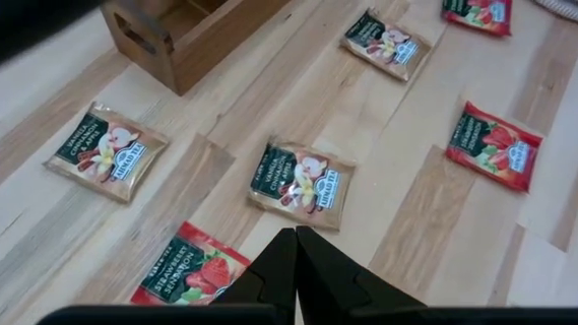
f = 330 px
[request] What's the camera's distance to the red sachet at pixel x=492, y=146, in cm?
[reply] 29.0 centimetres
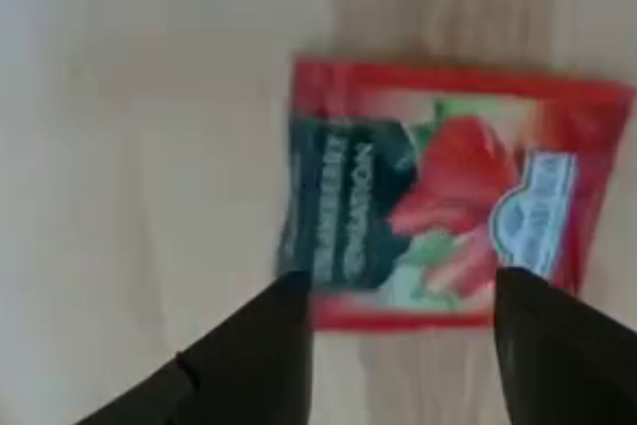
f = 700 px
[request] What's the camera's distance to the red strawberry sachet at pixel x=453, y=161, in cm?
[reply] 15.6 centimetres
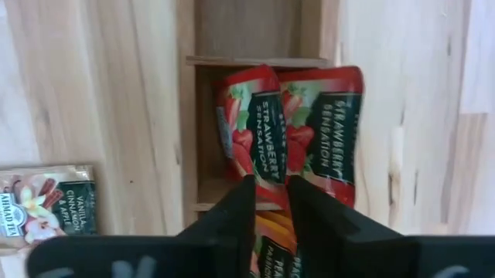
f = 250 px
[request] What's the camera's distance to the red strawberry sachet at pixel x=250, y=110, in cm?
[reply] 12.5 centimetres
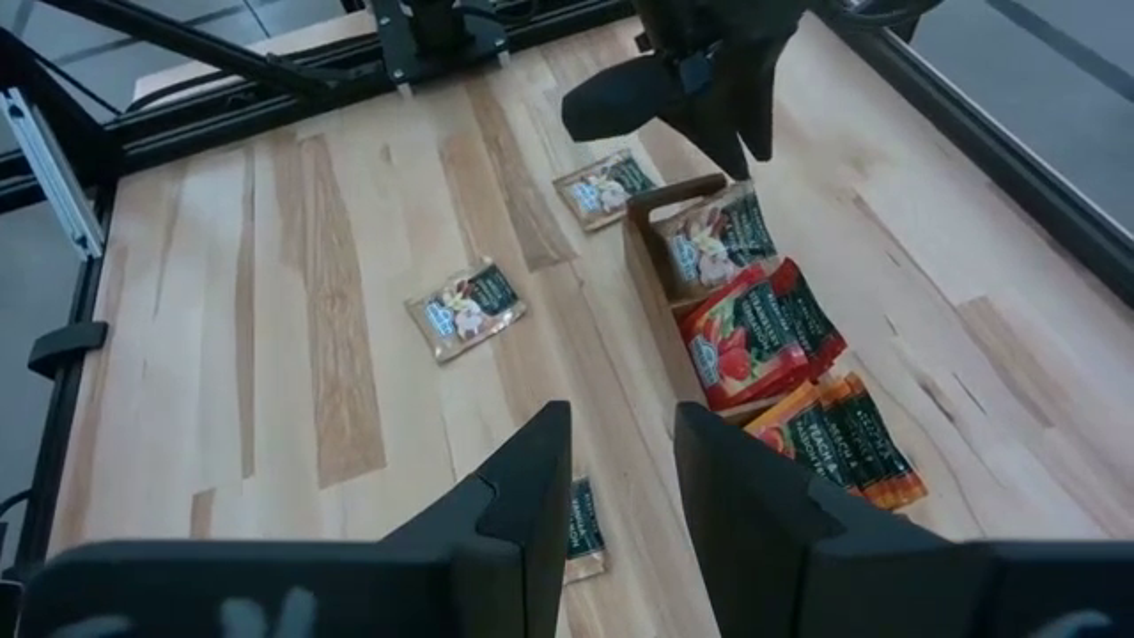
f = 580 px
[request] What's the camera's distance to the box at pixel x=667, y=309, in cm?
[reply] 35.8 centimetres
